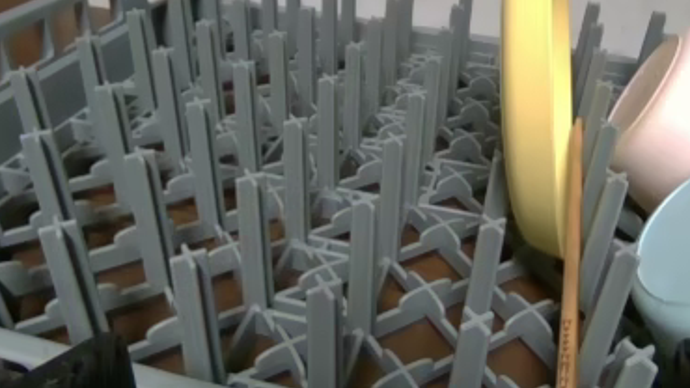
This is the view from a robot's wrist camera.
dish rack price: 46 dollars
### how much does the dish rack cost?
the dish rack costs 46 dollars.

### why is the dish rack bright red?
it's not red, the rack is grey.

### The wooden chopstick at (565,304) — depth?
26.7 centimetres.

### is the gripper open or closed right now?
looks open

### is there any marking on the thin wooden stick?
yeah, there's some small dark lettering near its lower end.

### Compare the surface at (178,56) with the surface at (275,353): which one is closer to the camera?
The surface at (275,353).

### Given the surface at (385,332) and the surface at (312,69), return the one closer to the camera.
The surface at (385,332).

